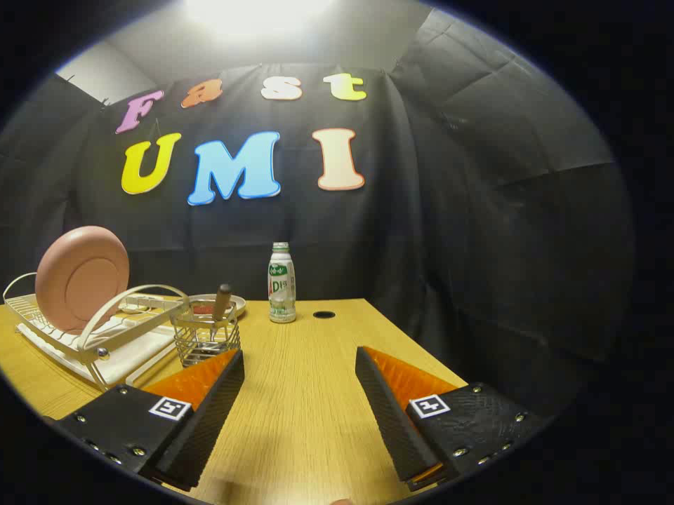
Quick one: depth of point column 282, row 405? 163mm.
Point column 286, row 97 vs the wooden bench seen at column 302, row 421: is the first one nearer the camera? No.
How far back from the lens is point column 284, row 364? 254mm.
What distance is point column 147, row 236 from the camera at? 636mm.
